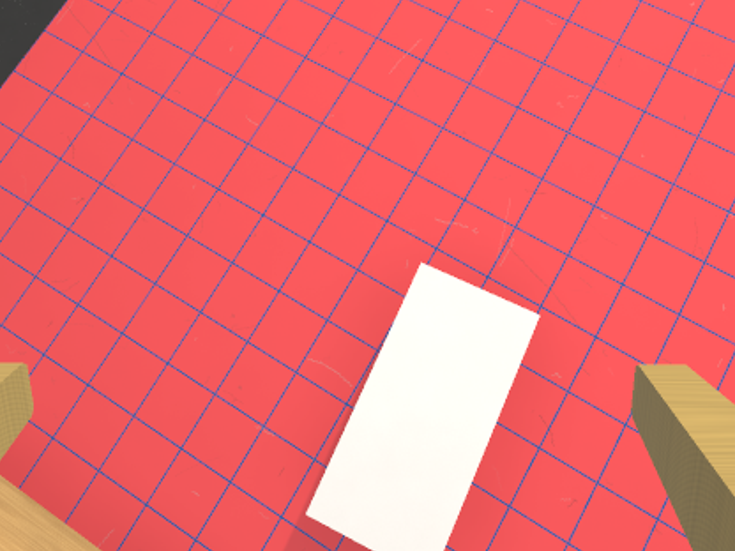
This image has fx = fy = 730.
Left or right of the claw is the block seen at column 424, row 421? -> Hmm, right.
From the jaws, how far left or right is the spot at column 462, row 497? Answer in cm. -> Roughly 3.7 centimetres right.
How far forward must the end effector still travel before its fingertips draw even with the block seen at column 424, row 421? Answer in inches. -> Roughly 6.6 inches.
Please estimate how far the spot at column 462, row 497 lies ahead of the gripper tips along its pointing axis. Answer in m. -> Around 0.152 metres to go.
